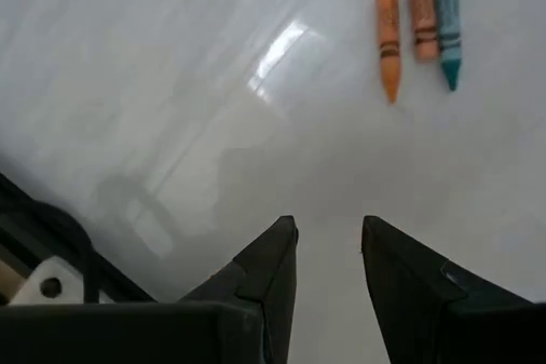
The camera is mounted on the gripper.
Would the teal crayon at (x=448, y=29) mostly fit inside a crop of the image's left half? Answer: no
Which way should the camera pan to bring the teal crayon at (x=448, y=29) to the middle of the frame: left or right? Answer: right
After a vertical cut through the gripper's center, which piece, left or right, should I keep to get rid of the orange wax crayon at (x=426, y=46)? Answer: left
